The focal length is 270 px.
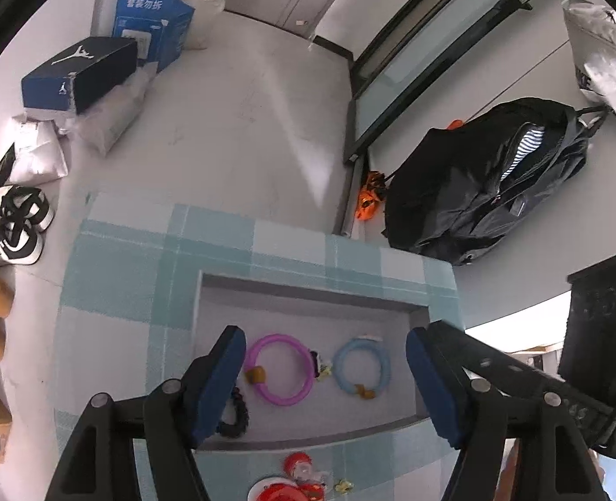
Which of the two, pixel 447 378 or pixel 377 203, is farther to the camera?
pixel 377 203

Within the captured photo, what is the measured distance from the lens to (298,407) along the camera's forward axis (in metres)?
0.181

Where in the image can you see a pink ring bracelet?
[279, 376]

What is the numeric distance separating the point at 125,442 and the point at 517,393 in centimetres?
15.6

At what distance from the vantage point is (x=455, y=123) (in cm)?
60.9

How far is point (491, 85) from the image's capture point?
515 millimetres

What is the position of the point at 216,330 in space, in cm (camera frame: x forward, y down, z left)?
(18.1, 5.7, 6.6)

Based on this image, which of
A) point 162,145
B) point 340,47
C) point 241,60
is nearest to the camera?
point 162,145

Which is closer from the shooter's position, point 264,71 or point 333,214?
point 333,214

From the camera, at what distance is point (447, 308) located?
0.316 metres

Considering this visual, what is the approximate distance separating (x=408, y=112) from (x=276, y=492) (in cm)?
104.9

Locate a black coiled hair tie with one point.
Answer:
(240, 418)

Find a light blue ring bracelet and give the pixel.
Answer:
(362, 371)

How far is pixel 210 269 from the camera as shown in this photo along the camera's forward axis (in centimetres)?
20.1

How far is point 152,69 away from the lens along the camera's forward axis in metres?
0.758

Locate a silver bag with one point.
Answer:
(610,66)

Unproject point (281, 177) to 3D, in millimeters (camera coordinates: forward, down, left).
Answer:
(879, -243, 90)

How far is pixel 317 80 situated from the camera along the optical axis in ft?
4.444

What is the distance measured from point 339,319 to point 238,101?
103.7 centimetres

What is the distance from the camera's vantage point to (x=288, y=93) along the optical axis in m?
1.142

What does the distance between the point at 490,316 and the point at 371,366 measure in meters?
0.364

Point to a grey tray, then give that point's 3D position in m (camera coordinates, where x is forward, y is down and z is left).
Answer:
(307,299), at (0.184, 0.033, 0.000)

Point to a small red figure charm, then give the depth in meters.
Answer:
(301,466), 0.153 meters
